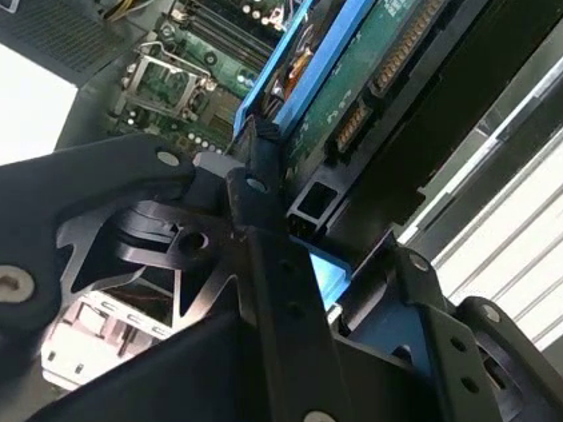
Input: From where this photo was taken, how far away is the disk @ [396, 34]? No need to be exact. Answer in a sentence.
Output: The depth is 4 inches.
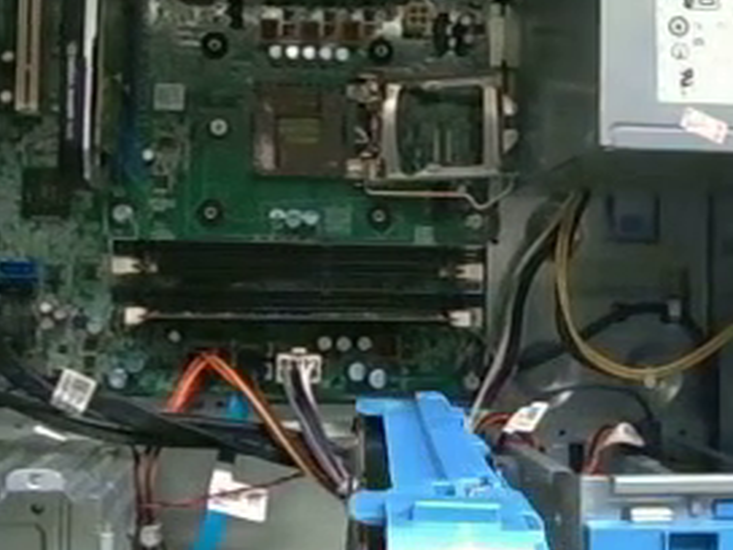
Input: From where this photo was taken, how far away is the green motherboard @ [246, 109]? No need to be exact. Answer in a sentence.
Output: The depth is 19 inches.
